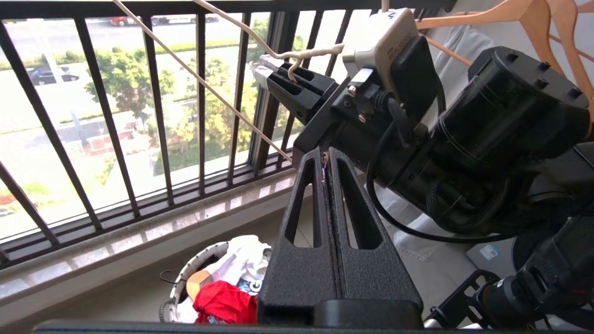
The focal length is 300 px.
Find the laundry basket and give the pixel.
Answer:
(178, 290)

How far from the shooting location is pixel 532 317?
1.892ft

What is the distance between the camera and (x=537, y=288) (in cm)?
54.0

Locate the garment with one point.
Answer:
(225, 304)

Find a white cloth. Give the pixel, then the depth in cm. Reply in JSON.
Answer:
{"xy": [241, 257], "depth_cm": 113.1}

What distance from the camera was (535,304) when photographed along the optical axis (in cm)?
55.9

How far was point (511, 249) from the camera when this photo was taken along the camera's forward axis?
61.02 inches
